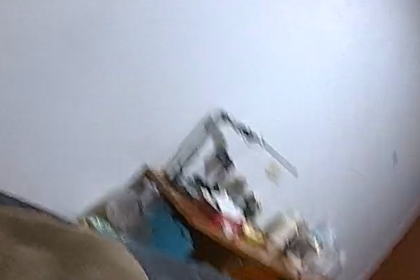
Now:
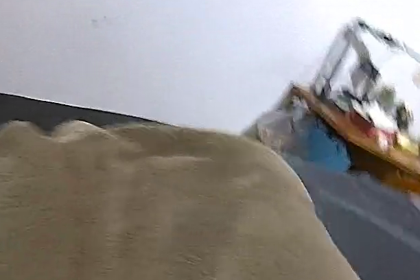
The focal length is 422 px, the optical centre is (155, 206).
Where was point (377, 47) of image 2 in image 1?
[235, 139]
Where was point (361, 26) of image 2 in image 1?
[223, 118]
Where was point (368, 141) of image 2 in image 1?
[214, 228]
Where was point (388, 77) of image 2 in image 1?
[242, 169]
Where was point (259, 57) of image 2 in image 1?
[118, 137]
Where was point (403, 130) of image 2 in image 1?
[250, 220]
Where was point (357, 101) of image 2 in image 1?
[207, 190]
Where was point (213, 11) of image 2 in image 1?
[82, 86]
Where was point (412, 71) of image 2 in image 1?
[266, 165]
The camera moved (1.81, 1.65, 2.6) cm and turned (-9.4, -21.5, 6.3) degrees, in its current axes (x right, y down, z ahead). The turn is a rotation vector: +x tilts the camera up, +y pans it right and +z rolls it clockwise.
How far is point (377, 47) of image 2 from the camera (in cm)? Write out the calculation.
Same point in image 1: (235, 139)
Lens distortion: too large to triangulate
Estimated depth ≈ 173.9 cm
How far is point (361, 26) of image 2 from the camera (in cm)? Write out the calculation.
Same point in image 1: (223, 118)
Lens distortion: too large to triangulate
Estimated depth ≈ 162.2 cm
